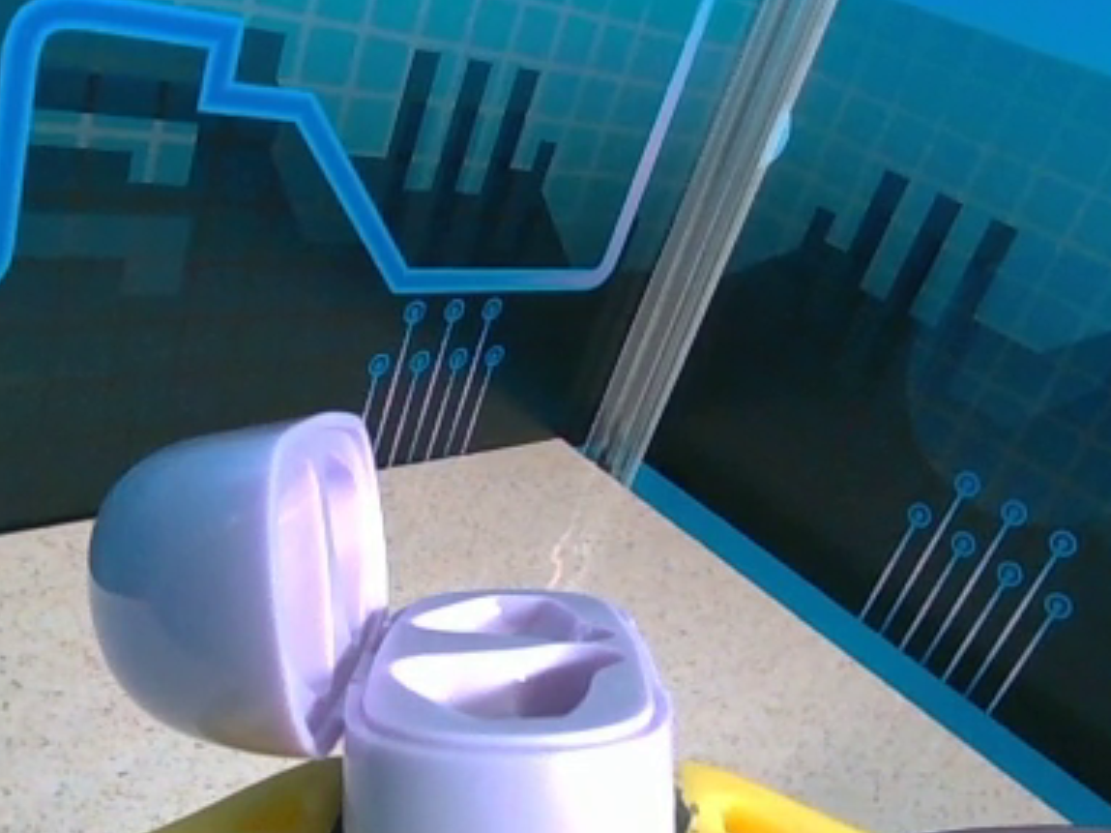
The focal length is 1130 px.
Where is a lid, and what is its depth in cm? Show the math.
Location: (239, 561)
Endpoints: (224, 435), (256, 750)
Apparent span = √((256 − 224)² + (750 − 435)²) = 317 px
True span ≈ 2.1 cm
Depth = focal length × true span / apparent span = 1130 × 2.1 / 317 = 7.5 cm
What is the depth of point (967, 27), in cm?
76.3
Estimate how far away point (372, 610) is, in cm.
8.5
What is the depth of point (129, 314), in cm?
61.3
